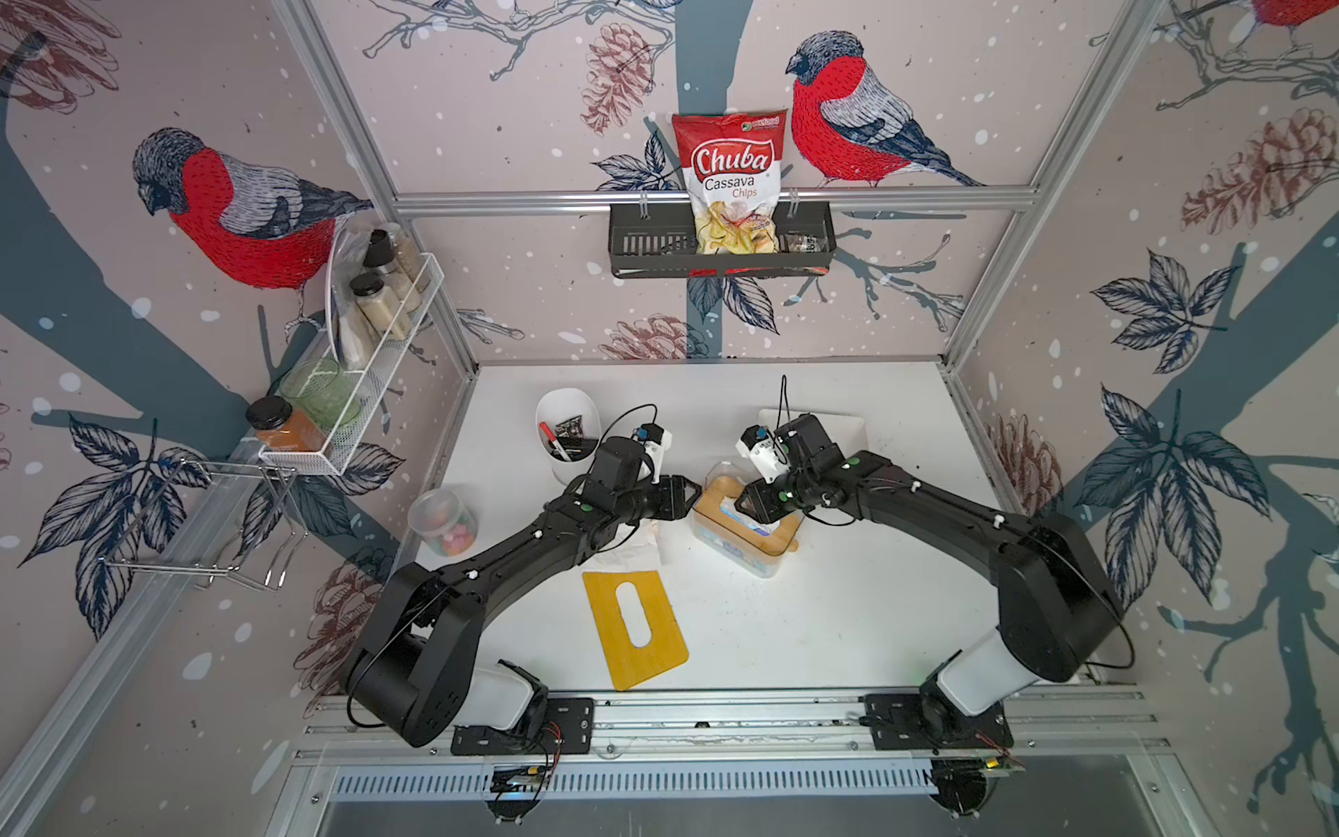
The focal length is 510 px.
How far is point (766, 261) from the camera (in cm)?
89.6
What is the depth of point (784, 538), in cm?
87.5
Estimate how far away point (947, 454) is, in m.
1.064
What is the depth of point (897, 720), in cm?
74.2
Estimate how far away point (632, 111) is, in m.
0.864
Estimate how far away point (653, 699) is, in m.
0.786
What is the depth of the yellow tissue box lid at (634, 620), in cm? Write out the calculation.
Physical span: about 13.3 cm
Edge pixels: (595, 634), (673, 607)
Apparent span = sqrt((673 - 595)^2 + (634 - 607)^2) = 83 px
Depth = focal length * physical span / apparent span = 510 * 13.3 / 83 = 81.7 cm
